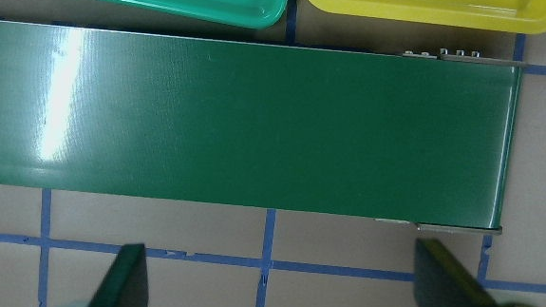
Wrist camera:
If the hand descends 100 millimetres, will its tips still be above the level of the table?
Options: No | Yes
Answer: Yes
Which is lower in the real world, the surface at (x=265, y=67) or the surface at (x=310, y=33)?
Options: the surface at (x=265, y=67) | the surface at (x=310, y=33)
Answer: the surface at (x=310, y=33)
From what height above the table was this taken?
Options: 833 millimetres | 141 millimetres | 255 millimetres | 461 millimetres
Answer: 461 millimetres
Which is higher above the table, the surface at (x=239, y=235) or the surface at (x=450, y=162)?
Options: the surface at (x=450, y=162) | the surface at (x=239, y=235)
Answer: the surface at (x=450, y=162)
